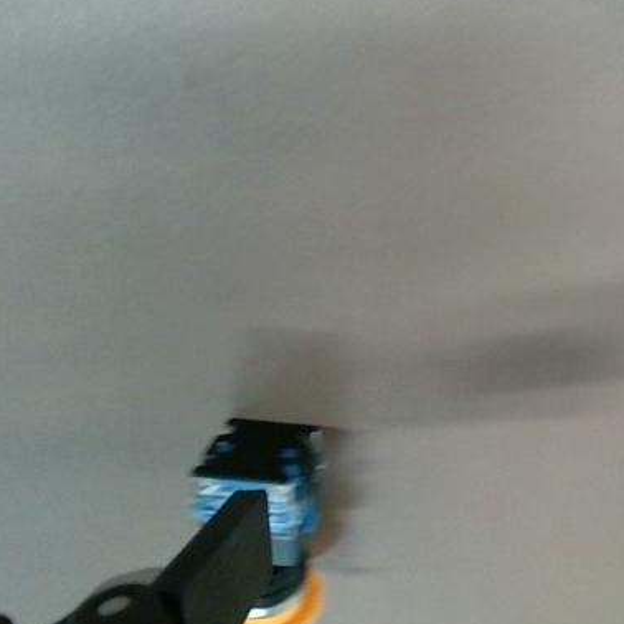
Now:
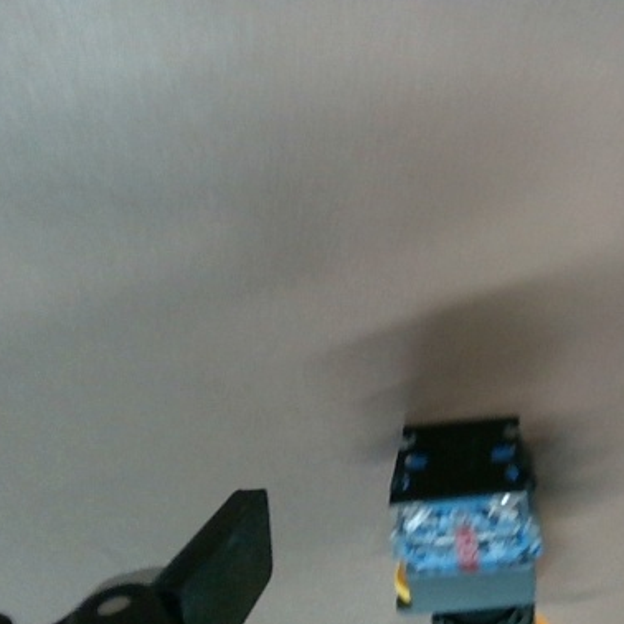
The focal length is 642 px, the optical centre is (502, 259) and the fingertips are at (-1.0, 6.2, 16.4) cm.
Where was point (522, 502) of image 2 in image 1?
[291, 492]
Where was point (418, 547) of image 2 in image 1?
[208, 509]
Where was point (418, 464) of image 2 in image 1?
[226, 449]
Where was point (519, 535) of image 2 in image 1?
[285, 515]
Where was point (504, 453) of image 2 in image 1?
[291, 454]
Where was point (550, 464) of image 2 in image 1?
[339, 465]
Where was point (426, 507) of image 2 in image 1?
[219, 482]
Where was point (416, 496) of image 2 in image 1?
[214, 473]
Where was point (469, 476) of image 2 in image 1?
[258, 467]
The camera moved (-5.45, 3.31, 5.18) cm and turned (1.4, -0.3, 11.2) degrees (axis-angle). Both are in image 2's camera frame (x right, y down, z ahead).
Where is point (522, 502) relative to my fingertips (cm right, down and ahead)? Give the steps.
Match in image 1: (291, 492)
Lens distortion: small
With the camera's turn undone = (291, 492) rotated by (-1.4, 0.3, -11.2) degrees = (344, 546)
Disparity in x = 344 − 522 = -178 px
Pixels from centre = 344 − 502 = -158 px
Depth = (focal length × move right − pixels from centre × move ahead) / disparity = (642 × (-5.45) − (-158) × 5.18) / (-178) = (-3498.9 − (-818.44)) / (-178) = -2680.46 / (-178) = 15.1 cm
Right of the camera = (x − centre x) × depth / focal length = (522 − 502) × 15.1 / 642 = 0.5 cm
Down from the camera = (y − centre y) × depth / focal length = (502 − 259) × 15.1 / 642 = 5.7 cm
From the fingertips = (right, down, depth) − fingertips = (0.5, 5.7, 15.1) − (-1.0, 6.2, 16.4) = (1.5, -0.5, -1.3) cm
Between the fingers? yes
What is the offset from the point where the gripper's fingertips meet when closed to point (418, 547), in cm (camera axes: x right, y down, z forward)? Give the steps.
Match in image 1: (208, 509)
Lens distortion: small
With the camera's turn undone = (208, 509) rotated by (-1.4, 0.3, -11.2) degrees = (265, 579)
Disparity in x = 265 − 418 = -153 px
Pixels from centre = 265 − 502 = -237 px
Depth = (focal length × move right − pixels from centre × move ahead) / disparity = (642 × (-5.45) − (-237) × 5.18) / (-153) = (-3498.9 − (-1227.66)) / (-153) = -2271.24 / (-153) = 14.8 cm
Right of the camera = (x − centre x) × depth / focal length = (418 − 502) × 14.8 / 642 = -1.9 cm
Down from the camera = (y − centre y) × depth / focal length = (547 − 259) × 14.8 / 642 = 6.6 cm
From the fingertips = (right, down, depth) − fingertips = (-1.9, 6.6, 14.8) − (-1.0, 6.2, 16.4) = (-0.9, 0.4, -1.6) cm
Between the fingers? yes
